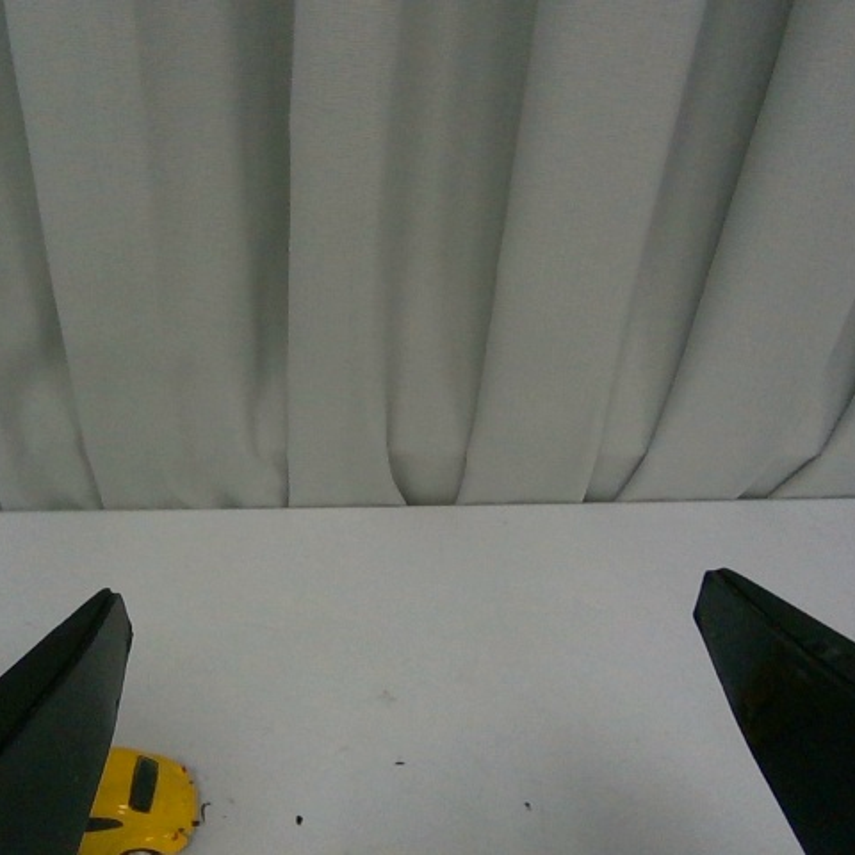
**Question:** What left-right shift would put the TCP in line with the toy near x=138, y=807?
**Answer:** Left 9 cm

